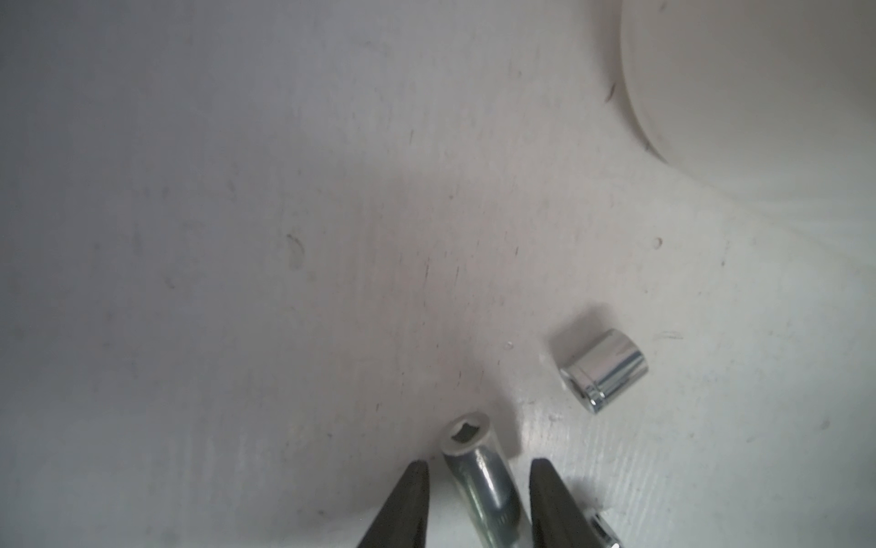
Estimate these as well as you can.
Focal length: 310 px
| end-effector offset to the short socket located at (603, 371) | right 46 mm; up 22 mm; forward 14 mm |
| distance, fingertips to the long chrome socket located at (477, 469) | 9 mm |
